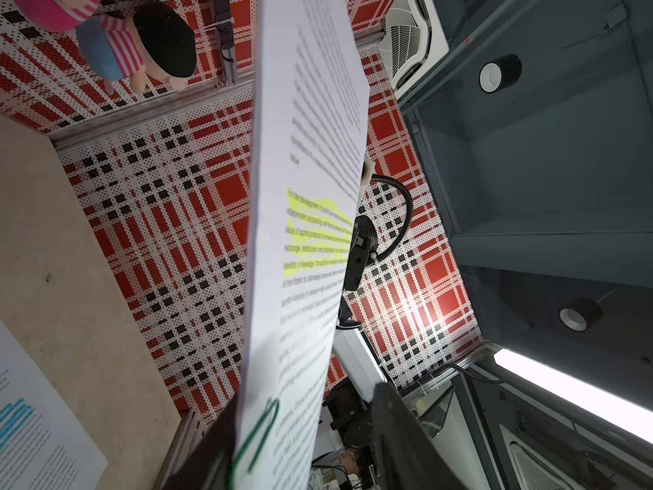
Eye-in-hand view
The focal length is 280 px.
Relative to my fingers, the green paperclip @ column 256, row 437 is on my left.
